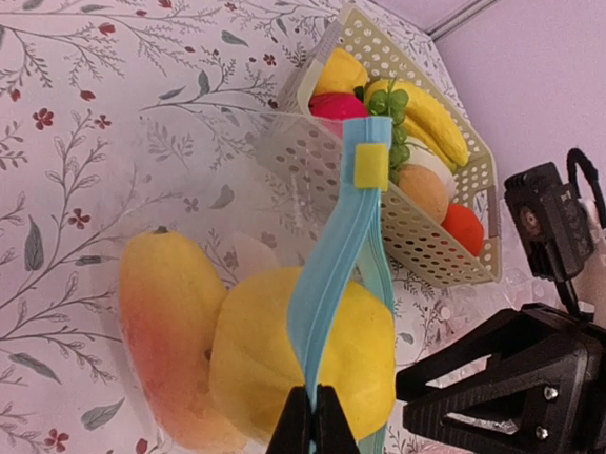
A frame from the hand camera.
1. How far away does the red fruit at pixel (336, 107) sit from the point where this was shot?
about 26.9 centimetres
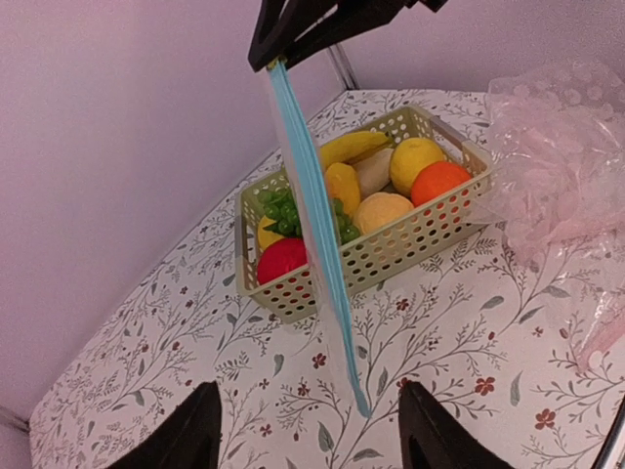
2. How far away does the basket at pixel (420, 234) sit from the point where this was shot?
about 32.6 centimetres
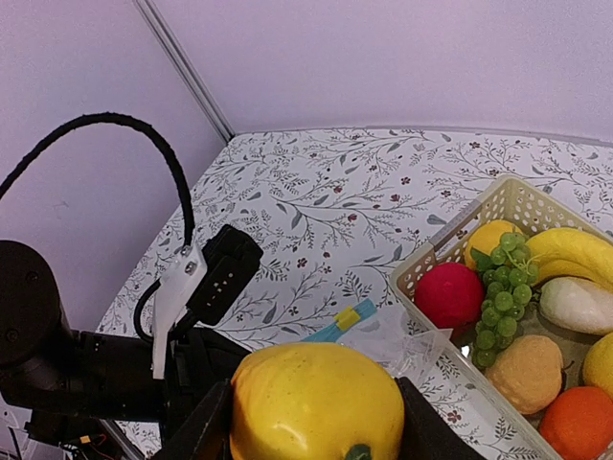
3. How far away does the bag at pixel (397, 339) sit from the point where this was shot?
about 35.9 centimetres
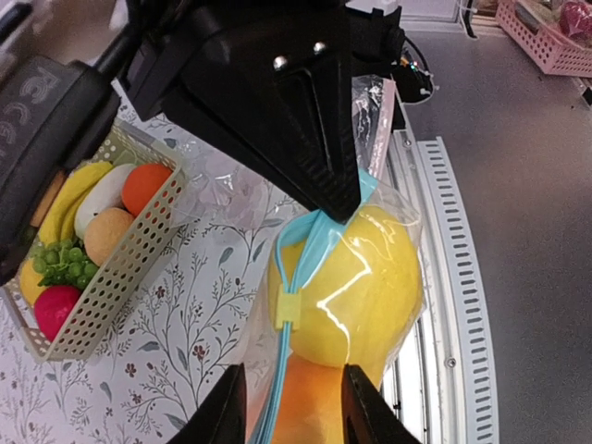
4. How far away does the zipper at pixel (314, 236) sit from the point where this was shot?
about 11.2 centimetres
